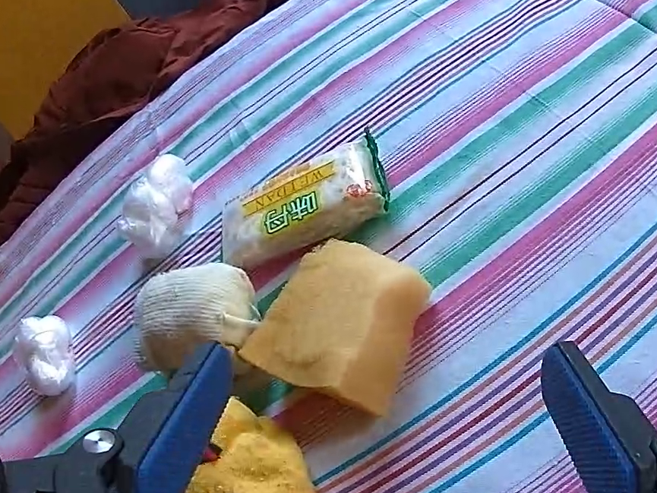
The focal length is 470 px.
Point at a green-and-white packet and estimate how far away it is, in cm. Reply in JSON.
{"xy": [304, 211], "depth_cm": 23.9}
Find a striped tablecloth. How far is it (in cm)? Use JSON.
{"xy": [615, 81], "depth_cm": 23.5}
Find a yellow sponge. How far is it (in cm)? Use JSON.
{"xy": [339, 329], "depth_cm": 17.9}
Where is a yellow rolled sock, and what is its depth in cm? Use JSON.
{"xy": [249, 490], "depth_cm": 15.4}
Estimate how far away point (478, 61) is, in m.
0.28
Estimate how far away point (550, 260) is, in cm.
19.8
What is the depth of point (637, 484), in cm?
6.2
